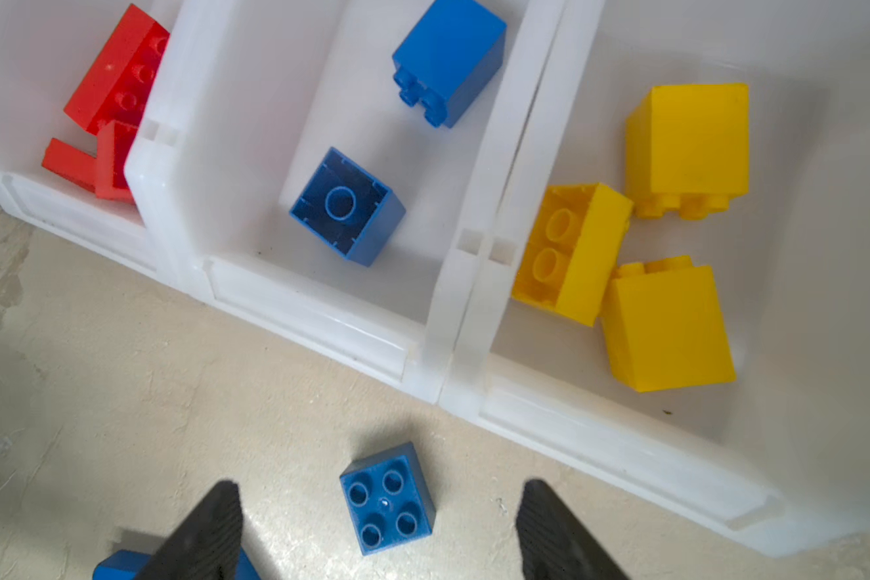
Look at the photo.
Going from the top of the image toward the bottom, which do you get to later: the blue lego at <350, 208> or the blue brick at <385, 487>? -> the blue brick
Does nudging the blue brick at <385, 487> toward the right edge of the picture mean closing in on the yellow brick at <582, 219> sideways? -> yes
Sliding the blue lego at <350, 208> toward the yellow brick at <582, 219>? Push it left or right, as the camera sees it? -> right
